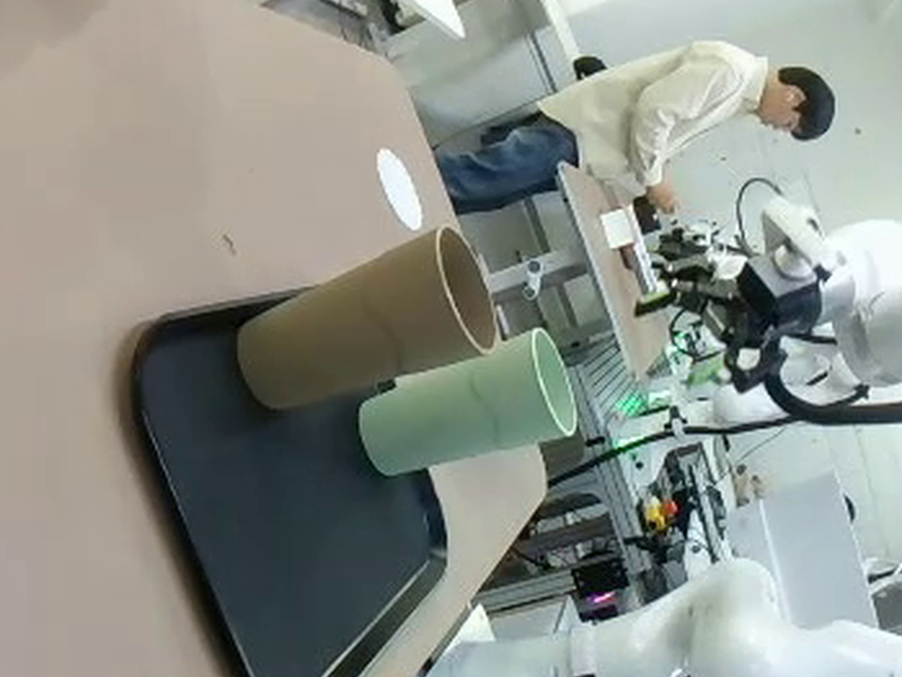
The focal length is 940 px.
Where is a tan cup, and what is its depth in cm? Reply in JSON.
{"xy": [401, 313], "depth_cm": 55.2}
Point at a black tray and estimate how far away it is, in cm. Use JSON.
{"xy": [316, 551], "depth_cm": 63.9}
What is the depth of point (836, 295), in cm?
86.8
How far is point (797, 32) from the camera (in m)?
4.380
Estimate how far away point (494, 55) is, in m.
4.045
